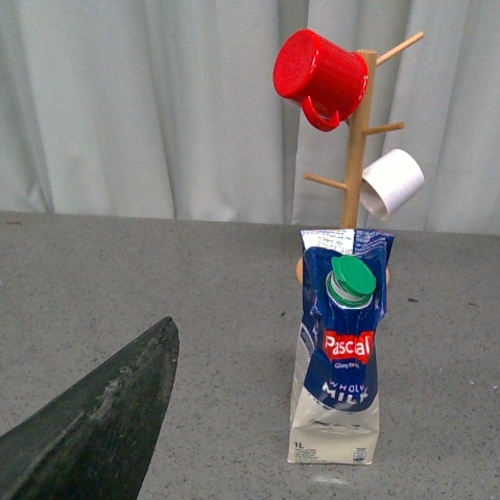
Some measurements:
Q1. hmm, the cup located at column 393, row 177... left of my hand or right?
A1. right

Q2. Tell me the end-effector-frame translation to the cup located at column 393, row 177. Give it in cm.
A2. 9.0 cm right, 10.2 cm down and 40.5 cm forward

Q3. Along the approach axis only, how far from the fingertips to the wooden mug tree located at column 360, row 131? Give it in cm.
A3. around 39.2 cm

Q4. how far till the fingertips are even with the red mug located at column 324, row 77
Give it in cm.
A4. around 33.6 cm

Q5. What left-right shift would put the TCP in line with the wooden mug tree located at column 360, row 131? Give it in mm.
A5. 46 mm right

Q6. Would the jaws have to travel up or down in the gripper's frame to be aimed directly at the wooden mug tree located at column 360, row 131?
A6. down

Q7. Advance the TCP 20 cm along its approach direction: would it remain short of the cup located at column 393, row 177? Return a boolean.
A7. true

